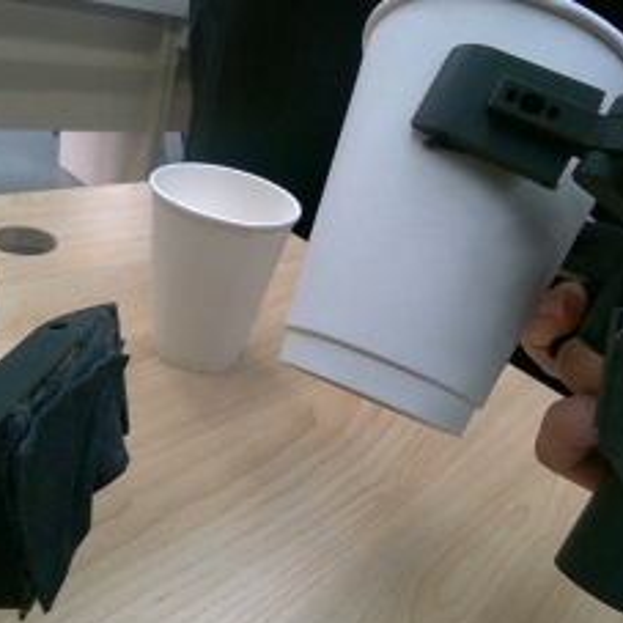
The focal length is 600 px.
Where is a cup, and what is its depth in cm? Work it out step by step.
Pixel: (207, 306)
Edges: (159, 353), (235, 170)
Size in pixels = √((235 − 159)² + (353 − 170)²) = 198 px
Real size ≈ 12.5 cm
Distance = focal length × real size / size in pixels = 600 × 12.5 / 198 = 37.9 cm
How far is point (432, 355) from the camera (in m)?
0.15
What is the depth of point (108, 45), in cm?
169.1
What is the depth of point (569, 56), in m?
0.15
